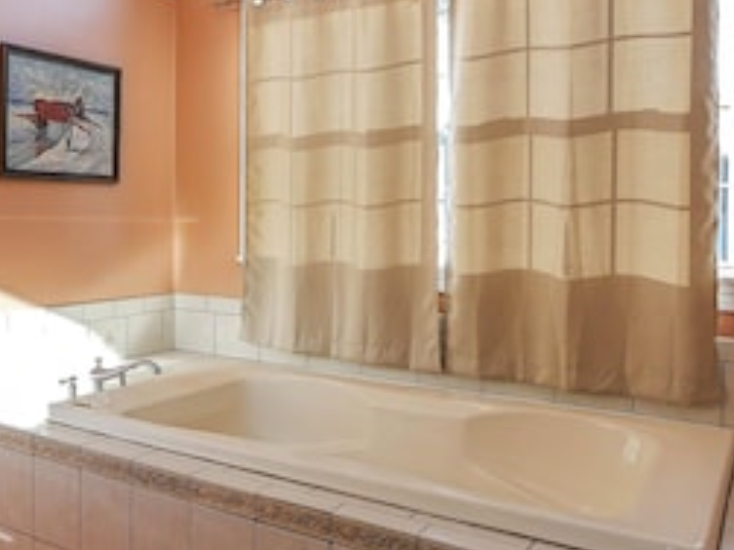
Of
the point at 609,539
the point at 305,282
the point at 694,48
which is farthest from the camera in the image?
the point at 305,282

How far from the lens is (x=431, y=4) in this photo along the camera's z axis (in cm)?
298

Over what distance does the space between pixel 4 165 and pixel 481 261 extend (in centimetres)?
179

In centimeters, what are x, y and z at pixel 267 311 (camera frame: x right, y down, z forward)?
(-44, 15, 335)

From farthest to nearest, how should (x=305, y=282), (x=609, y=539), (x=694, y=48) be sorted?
(x=305, y=282) → (x=694, y=48) → (x=609, y=539)

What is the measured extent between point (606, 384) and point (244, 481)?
1348 millimetres

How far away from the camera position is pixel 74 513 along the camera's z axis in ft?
7.06

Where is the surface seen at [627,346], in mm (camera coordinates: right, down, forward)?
(787, 220, 2772)

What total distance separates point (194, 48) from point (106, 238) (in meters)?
0.99

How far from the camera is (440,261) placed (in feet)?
10.1

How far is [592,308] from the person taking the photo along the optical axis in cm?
281

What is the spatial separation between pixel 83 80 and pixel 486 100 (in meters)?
1.59

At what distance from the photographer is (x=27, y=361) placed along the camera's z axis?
115 inches

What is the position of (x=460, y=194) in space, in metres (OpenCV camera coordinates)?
(0.30, -0.29, 2.95)

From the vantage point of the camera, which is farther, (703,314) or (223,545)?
(703,314)

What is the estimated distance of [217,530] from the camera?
1.93 metres

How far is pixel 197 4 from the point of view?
11.6ft

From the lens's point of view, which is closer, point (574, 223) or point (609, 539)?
point (609, 539)

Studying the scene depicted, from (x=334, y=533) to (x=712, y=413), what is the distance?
4.88ft

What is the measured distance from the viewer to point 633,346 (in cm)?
276

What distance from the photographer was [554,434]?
8.93ft

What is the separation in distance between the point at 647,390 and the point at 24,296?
86.5 inches
